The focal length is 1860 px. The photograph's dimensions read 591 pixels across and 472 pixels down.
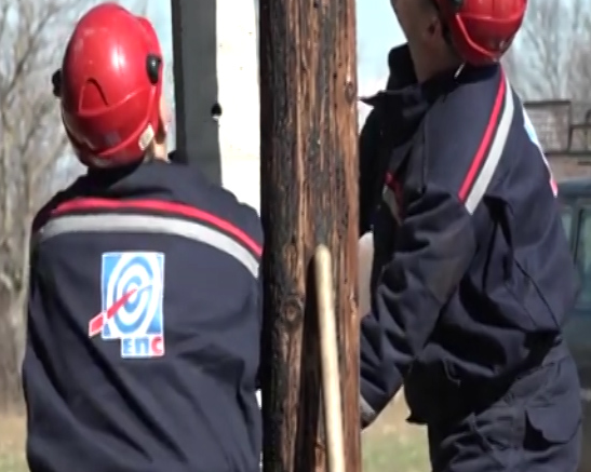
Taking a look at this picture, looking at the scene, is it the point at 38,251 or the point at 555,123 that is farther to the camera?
the point at 555,123

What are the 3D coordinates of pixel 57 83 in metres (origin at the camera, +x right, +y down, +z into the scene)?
(-0.57, -0.37, 4.47)

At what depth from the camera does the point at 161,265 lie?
13.8 feet

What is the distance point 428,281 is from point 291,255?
349 millimetres

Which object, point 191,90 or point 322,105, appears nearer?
point 322,105

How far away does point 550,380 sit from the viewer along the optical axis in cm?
483

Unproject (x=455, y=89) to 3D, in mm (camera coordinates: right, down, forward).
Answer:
(413, -380, 4792)

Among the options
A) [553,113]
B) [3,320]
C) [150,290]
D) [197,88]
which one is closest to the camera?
[150,290]

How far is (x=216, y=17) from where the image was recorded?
5.56 meters

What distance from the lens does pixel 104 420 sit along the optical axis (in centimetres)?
417

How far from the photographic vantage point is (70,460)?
4163mm

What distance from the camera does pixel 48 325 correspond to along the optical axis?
4270mm

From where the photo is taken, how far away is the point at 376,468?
16848 millimetres

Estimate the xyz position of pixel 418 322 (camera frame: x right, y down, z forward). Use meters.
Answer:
(0.31, 0.21, 4.60)

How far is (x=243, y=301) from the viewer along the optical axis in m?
4.32

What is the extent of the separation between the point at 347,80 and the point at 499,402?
92 cm

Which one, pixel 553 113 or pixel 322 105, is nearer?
pixel 322 105

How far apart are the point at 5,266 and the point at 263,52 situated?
43.4m

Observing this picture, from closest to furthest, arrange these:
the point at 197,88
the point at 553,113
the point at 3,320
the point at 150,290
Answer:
the point at 150,290 < the point at 197,88 < the point at 553,113 < the point at 3,320

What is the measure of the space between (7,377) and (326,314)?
37.1 metres

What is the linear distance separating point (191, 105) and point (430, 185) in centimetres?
119

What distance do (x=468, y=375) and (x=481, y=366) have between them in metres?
0.04

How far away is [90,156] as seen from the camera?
435cm
